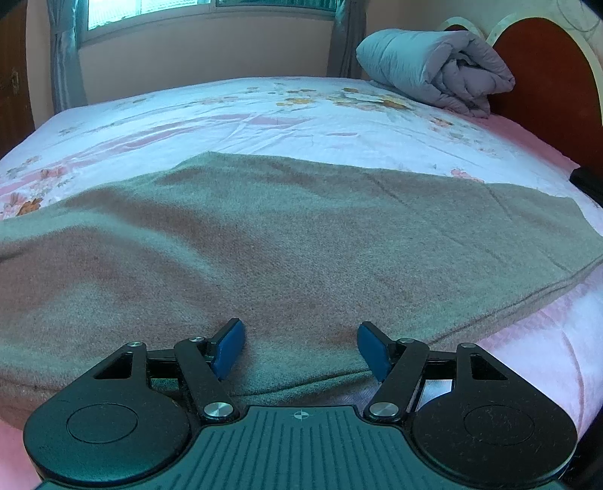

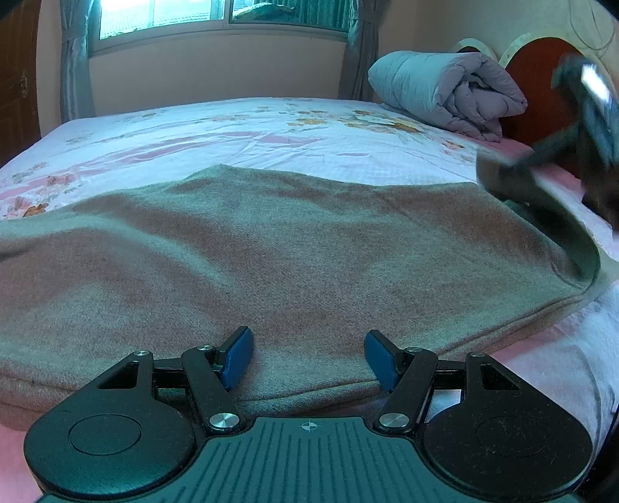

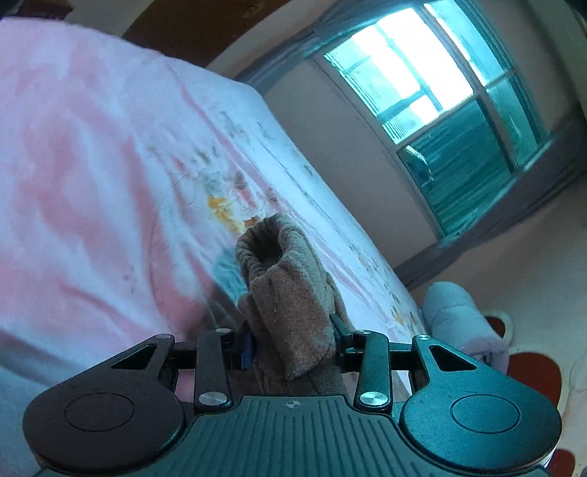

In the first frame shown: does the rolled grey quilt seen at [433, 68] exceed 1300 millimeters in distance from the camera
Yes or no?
No.
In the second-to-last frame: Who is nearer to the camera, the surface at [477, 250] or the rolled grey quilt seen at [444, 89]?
The surface at [477, 250].
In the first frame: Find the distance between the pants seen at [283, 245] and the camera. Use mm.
About 187 millimeters.
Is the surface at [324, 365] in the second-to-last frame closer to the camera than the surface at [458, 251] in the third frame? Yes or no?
Yes.
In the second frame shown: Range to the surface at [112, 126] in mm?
About 695 millimeters.
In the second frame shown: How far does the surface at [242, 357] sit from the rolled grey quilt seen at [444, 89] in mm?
About 1002 millimeters.
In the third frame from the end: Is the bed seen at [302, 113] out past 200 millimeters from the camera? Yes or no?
Yes.
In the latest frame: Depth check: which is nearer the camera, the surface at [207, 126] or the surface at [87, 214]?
The surface at [87, 214].
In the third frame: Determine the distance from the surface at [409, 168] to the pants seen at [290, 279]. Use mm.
About 1883 millimeters.
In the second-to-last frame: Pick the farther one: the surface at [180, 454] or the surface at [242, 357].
The surface at [242, 357].
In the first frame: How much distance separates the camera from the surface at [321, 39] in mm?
About 1339 millimeters.
